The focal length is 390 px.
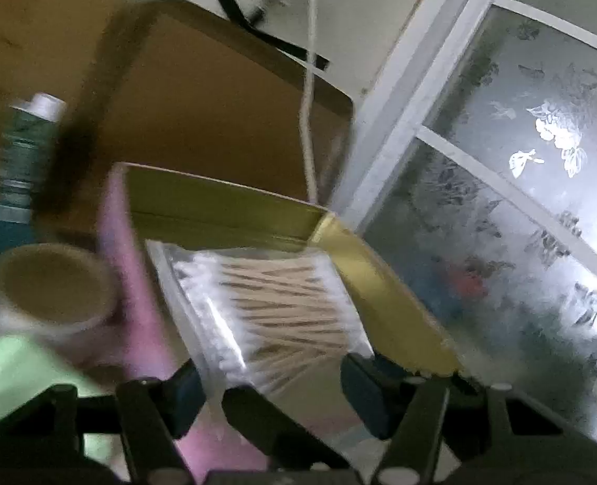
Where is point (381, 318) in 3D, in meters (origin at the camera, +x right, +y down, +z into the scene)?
(0.099, 0.089, 0.449)

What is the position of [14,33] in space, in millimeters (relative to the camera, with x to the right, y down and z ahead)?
(-278, -217, 270)

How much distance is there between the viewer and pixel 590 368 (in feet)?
1.21

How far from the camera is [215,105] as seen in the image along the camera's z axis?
431mm

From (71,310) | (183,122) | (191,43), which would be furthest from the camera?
(183,122)

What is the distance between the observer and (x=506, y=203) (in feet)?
1.58

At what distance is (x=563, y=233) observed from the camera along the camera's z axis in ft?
1.37

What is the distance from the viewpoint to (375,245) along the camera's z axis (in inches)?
25.28

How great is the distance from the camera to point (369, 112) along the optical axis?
1.958 ft

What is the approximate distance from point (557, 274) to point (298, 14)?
18.60 inches

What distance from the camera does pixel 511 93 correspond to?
478 millimetres

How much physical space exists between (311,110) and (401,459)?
1.594 ft

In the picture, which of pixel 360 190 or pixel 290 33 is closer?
pixel 290 33

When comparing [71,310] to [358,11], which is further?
[358,11]

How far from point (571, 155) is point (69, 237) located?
0.60 m

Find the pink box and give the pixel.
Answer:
(326, 246)

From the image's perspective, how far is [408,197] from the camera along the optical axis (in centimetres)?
60.1

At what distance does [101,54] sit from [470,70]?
514 mm
